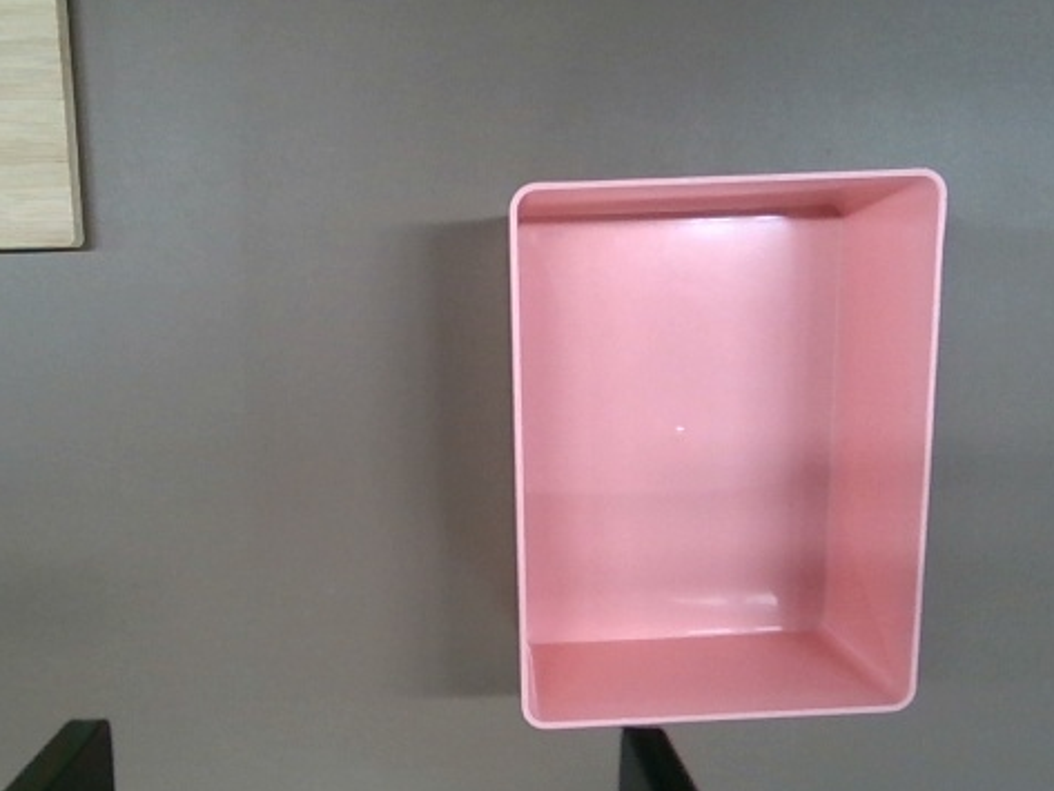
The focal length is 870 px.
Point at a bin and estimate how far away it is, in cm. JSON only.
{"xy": [727, 181], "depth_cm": 47.0}
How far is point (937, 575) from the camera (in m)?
0.615
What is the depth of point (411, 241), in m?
0.571
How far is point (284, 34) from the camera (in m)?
0.548
